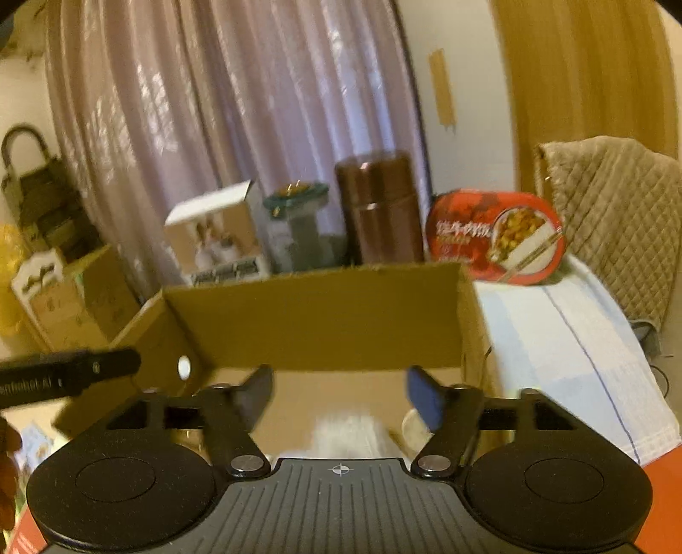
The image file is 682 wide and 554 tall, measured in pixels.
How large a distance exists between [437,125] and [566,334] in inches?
33.19

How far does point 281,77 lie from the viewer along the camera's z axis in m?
1.05

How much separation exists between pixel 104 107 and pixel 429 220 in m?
1.66

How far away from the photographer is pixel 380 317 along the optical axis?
29.7 cm

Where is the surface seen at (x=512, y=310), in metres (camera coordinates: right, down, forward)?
(0.224, 0.019, 0.371)

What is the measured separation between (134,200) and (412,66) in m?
1.43

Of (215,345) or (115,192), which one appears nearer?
(215,345)

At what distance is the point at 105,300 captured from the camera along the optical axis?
3.041 feet

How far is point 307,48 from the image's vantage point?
3.213 feet

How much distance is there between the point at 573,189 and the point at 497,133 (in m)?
0.18

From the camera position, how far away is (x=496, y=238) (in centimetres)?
40.2

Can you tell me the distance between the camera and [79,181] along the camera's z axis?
1.30 metres

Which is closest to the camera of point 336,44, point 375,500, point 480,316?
point 375,500

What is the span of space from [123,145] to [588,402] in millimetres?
1816

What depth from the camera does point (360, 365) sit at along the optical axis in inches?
13.33

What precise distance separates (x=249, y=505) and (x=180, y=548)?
0.01 m

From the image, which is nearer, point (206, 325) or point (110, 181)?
point (206, 325)

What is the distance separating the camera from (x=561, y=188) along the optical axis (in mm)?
396

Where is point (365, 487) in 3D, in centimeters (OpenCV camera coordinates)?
(0.5, 3.6, 5.2)

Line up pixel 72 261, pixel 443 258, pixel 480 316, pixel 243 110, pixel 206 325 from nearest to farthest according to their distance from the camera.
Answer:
1. pixel 480 316
2. pixel 206 325
3. pixel 443 258
4. pixel 243 110
5. pixel 72 261

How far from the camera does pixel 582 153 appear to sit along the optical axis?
0.37m

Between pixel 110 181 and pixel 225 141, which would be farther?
pixel 110 181

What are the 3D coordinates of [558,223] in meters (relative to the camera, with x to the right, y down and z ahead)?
(0.292, -0.096, 0.346)
